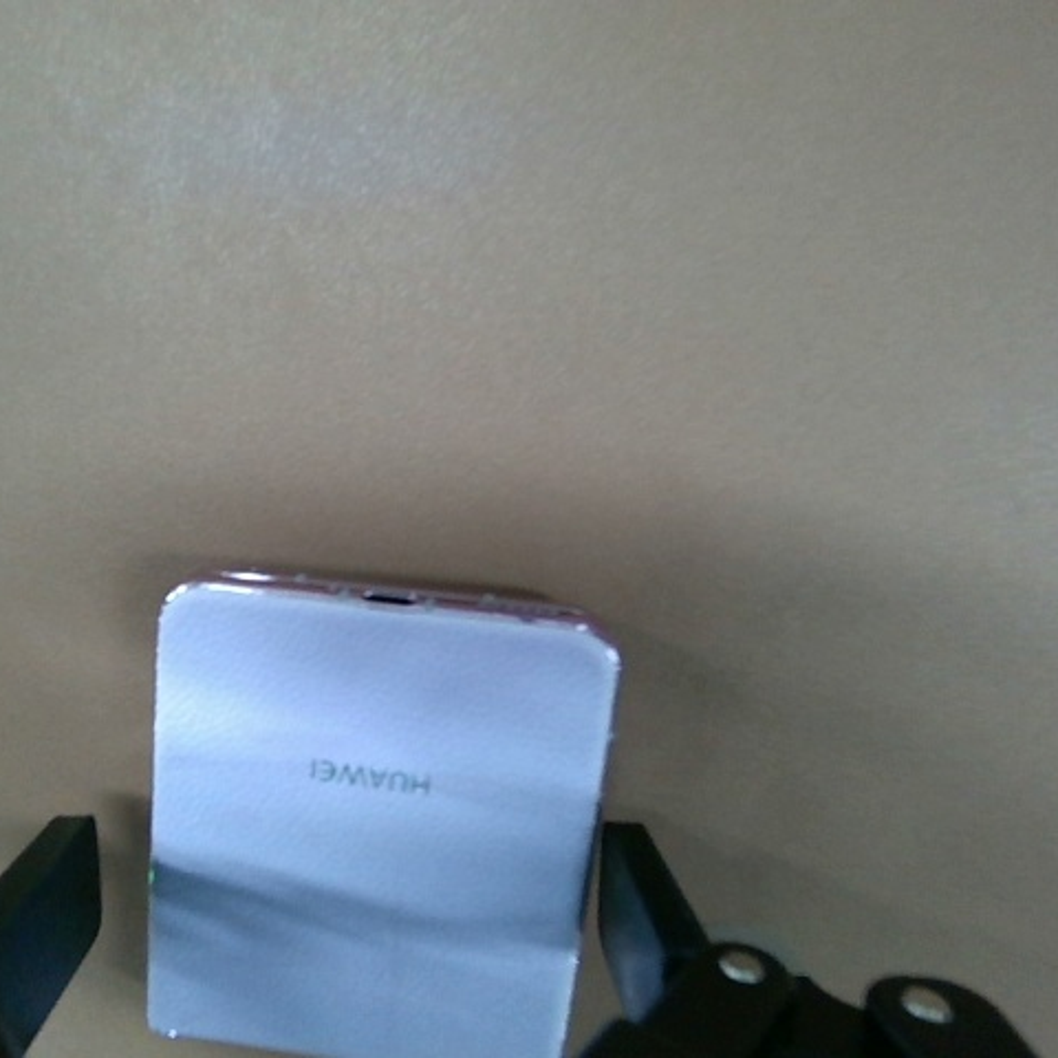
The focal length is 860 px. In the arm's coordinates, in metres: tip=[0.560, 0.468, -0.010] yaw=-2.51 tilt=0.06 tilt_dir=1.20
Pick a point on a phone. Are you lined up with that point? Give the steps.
Phone: at (380, 754)
Going straight down, the gripper lands at: (357, 842)
Offset right in the image ≈ 0.006 m
Offset up in the image ≈ 0.029 m
Image right, in the arm's axes = (cos(yaw), sin(yaw)) = (cos(-2.51), sin(-2.51)) = (-0.807, -0.590)
Image up, in the arm's axes = (-sin(yaw), cos(yaw)) = (0.590, -0.807)
Move = offset right * image right + offset up * image up = 0.006 * (-0.807, -0.590) + 0.029 * (0.590, -0.807) = (0.012, -0.027) m
Goal = tip + move = (0.560, 0.468) + (0.012, -0.027) = (0.572, 0.441) m
Distance to move = sqrt(0.012^2 + (-0.027)^2) = 0.030 m
Lined up (within 0.02 m)? 0.030 >= 0.02, so no
